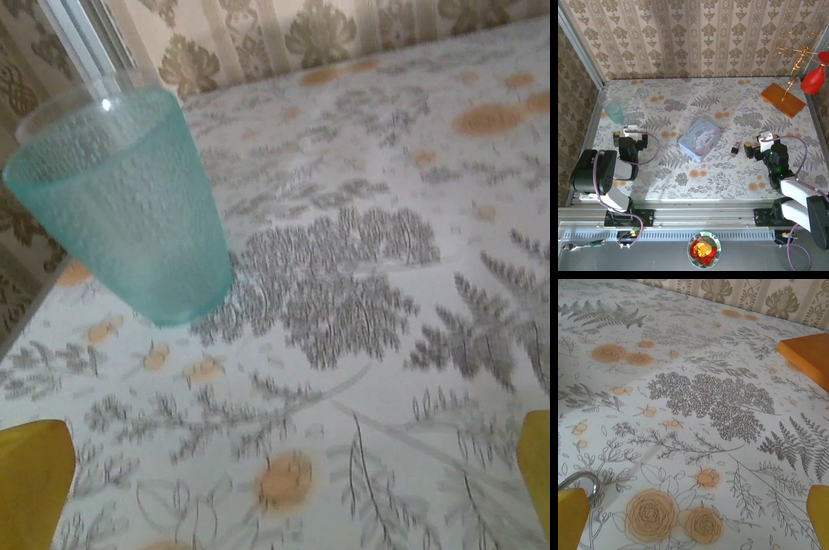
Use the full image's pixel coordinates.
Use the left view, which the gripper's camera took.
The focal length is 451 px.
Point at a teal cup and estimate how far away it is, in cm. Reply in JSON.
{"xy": [121, 206], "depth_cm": 17.1}
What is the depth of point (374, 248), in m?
0.236
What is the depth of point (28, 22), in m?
0.408
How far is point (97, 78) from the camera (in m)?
0.447
